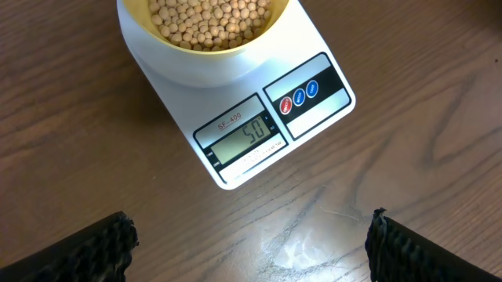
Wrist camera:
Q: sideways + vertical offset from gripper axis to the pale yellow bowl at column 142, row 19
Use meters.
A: 0.072 m to the left, 0.071 m up
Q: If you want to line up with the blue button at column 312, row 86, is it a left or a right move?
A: right
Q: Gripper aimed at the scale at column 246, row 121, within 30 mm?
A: yes
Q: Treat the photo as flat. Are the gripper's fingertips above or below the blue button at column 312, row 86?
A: below
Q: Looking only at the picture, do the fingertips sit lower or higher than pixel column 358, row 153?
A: lower
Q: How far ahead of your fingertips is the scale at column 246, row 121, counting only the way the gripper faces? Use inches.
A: 5.4 in
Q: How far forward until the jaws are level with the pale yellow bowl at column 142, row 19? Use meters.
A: 0.114 m
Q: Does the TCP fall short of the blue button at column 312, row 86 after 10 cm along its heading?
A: yes
